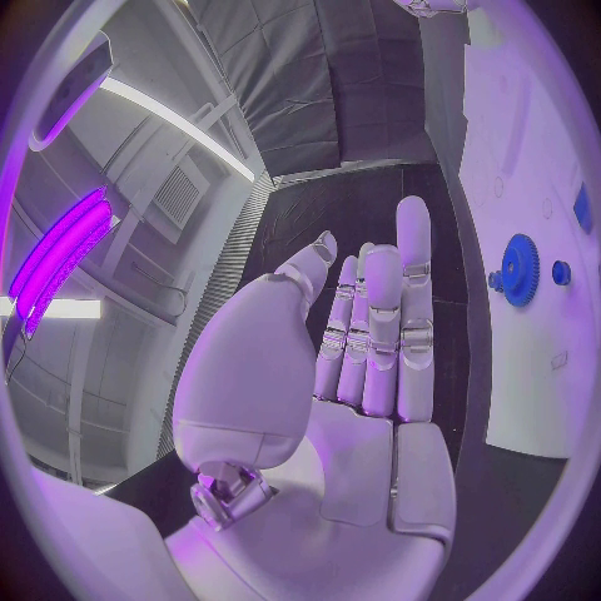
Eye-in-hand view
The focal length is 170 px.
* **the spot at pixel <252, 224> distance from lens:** 138.0 cm
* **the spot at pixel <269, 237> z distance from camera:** 119.7 cm
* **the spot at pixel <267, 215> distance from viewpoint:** 132.5 cm
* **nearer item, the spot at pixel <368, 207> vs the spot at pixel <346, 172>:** the spot at pixel <368, 207>
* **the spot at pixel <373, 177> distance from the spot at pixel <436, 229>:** 53.0 cm
